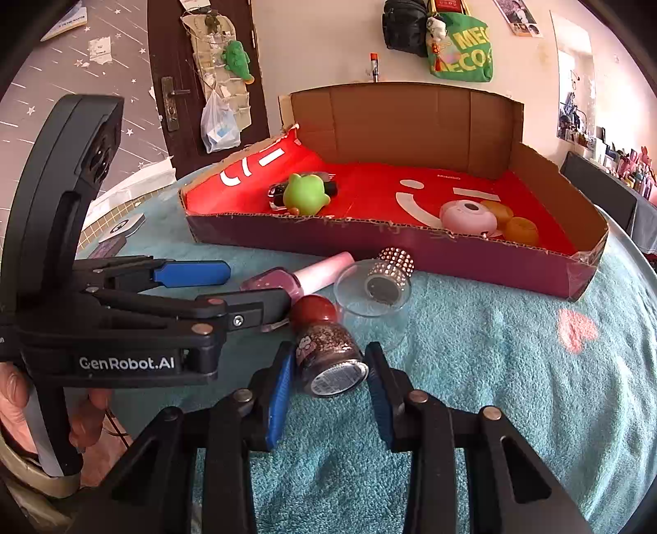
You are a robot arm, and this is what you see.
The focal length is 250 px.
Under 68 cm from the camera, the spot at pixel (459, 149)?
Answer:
yep
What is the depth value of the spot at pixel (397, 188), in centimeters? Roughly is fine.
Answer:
28 cm
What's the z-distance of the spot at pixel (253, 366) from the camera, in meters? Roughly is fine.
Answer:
0.13 m
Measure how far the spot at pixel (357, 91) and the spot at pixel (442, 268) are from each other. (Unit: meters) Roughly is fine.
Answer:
0.31 m
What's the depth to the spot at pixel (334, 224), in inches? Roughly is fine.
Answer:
6 in
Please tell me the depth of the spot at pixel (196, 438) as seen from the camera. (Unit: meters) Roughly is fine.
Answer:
0.06 m
